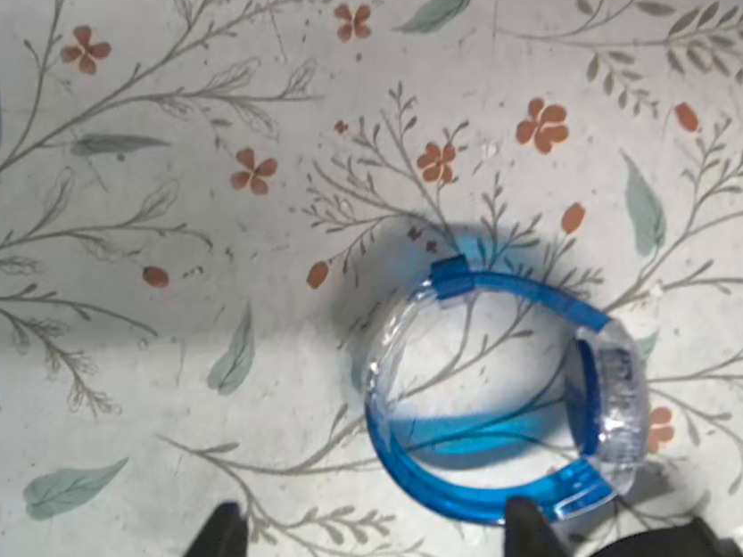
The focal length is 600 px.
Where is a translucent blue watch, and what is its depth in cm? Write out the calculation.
Location: (604, 403)
Opposite edges: (366, 358), (645, 448)
Size in pixels = sqrt((645 - 366)^2 + (448 - 358)^2) = 293 px
True size ≈ 7.3 cm
Depth = focal length * true size / size in pixels = 600 * 7.3 / 293 = 14.9 cm
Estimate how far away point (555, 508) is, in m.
0.155
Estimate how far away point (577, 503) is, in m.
0.154
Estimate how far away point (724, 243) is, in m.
0.192
